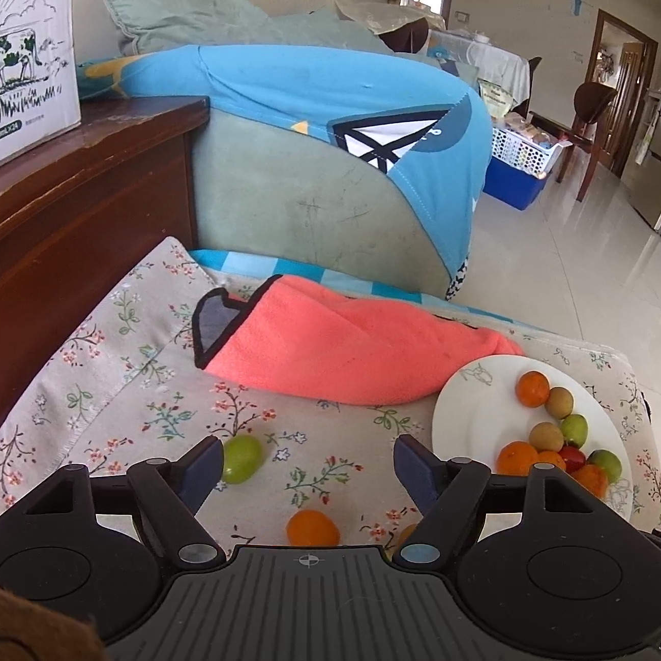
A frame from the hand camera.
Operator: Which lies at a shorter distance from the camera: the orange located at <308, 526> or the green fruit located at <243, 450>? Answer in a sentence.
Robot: That would be the orange.
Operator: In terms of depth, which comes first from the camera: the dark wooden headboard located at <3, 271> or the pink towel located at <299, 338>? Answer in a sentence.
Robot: The dark wooden headboard sits closer.
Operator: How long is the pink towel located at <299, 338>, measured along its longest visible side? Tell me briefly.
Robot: 9.8 in.
